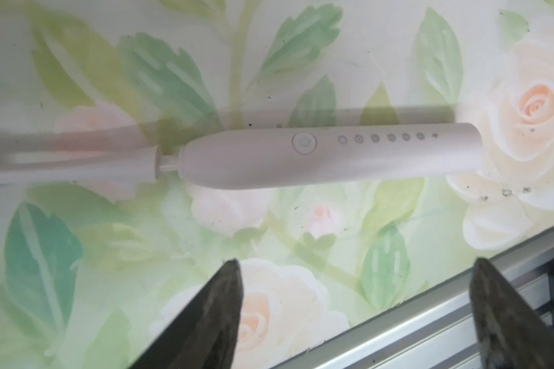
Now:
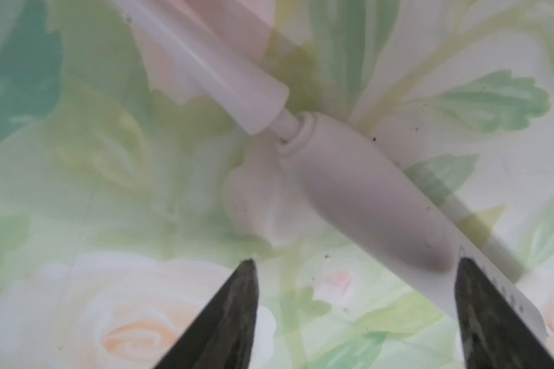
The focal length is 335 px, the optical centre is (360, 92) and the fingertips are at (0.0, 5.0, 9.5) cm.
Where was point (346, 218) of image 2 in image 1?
[256, 181]
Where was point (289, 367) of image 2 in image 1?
[349, 290]
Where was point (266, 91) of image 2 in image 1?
[145, 155]
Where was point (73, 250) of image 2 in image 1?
[155, 309]
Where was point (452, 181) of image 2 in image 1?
[326, 103]
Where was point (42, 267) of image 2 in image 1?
[149, 329]
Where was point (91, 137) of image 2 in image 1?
[109, 247]
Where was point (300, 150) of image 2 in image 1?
[186, 170]
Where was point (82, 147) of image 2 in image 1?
[110, 255]
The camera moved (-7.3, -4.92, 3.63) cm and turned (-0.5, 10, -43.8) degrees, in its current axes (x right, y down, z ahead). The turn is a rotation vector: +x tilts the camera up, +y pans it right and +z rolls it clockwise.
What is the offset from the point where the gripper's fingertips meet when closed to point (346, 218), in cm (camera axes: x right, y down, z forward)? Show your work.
In image 1: (256, 181)
Lens distortion: small
Without the rotation = (256, 181) rotated by (0.5, -10, 43.8) degrees = (157, 58)
Parallax in x = 157 - 346 = -189 px
Pixels from centre = 157 - 360 = -203 px
Depth = (focal length * move right - pixels from centre * move ahead) / parallax = (335 * (-7.3) - (-203) * 3.63) / (-189) = (-2445.5 - (-736.89)) / (-189) = -1708.61 / (-189) = 9.0 cm
Right of the camera ≈ -0.4 cm
Down from the camera ≈ 3.2 cm
Offset = (right, down, depth) - fingertips = (-0.4, 3.2, 9.0) - (0.0, 5.0, 9.5) = (-0.4, -1.8, -0.5) cm
Is that point where the fingertips would close? no
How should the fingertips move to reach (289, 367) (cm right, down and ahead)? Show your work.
In image 1: (349, 290)
Lens distortion: small
Without the rotation = (349, 290) rotated by (0.5, -10, 43.8) degrees = (153, 210)
Parallax in y = 210 - 367 = -157 px
Pixels from centre = 210 - 92 = 118 px
Depth = (focal length * move down - pixels from centre * move ahead) / parallax = (335 * (-4.92) - 118 * 3.63) / (-157) = (-1648.2 - 428.34) / (-157) = -2076.54 / (-157) = 13.2 cm
Right of the camera ≈ -2.8 cm
Down from the camera ≈ 10.2 cm
Offset = (right, down, depth) - fingertips = (-2.8, 10.2, 13.2) - (0.0, 5.0, 9.5) = (-2.8, 5.2, 3.7) cm
Is that point where the fingertips would close? no
